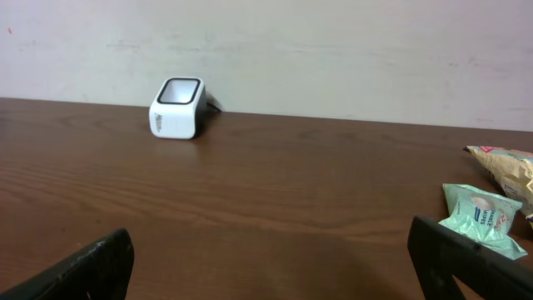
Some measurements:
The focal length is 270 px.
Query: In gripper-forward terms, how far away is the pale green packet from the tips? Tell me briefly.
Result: The pale green packet is 0.165 m ahead.
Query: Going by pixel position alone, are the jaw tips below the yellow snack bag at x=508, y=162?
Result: Yes.
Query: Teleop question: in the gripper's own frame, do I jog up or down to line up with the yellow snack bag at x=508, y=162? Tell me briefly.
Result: Move down.
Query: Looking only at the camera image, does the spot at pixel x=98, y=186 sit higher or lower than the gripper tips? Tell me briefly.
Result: The spot at pixel x=98, y=186 is higher in the camera image.
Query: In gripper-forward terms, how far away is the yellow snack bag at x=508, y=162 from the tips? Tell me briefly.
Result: The yellow snack bag is 0.241 m ahead.
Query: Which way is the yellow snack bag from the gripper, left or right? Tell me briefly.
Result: The answer is right.
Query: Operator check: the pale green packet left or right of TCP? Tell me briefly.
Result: Right!
